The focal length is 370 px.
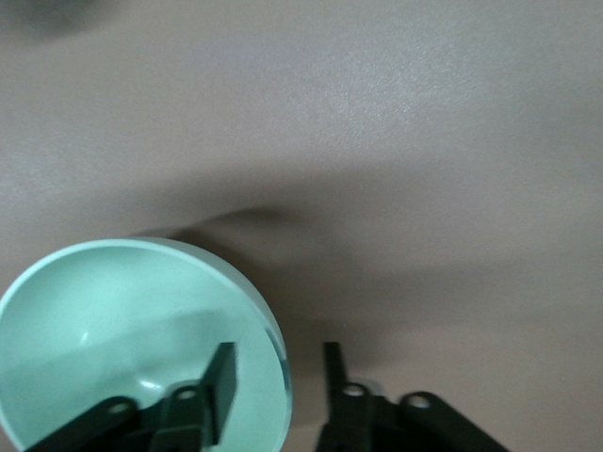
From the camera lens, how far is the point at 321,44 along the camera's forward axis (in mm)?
169

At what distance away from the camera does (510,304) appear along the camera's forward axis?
0.191 meters

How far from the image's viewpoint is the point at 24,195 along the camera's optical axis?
194 millimetres

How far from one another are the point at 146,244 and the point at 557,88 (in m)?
0.195

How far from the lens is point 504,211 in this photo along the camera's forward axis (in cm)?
18.0

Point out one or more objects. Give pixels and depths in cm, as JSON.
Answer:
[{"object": "bowl", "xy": [112, 310], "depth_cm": 19.9}]

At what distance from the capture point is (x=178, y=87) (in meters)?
0.177

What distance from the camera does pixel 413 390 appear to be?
0.206 metres

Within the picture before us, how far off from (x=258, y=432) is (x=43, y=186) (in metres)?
0.170

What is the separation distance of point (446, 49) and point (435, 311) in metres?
0.130

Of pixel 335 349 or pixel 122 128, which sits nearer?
pixel 335 349

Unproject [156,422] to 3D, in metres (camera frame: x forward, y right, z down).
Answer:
(0.109, -0.044, 0.059)

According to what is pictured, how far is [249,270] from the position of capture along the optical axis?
19.6 centimetres

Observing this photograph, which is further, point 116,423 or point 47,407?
point 47,407

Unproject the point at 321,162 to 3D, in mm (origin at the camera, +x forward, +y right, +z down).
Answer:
(181, 9, -32)

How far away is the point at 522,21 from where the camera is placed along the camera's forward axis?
0.162 m

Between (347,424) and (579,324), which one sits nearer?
(347,424)

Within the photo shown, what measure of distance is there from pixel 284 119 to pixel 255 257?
72 mm
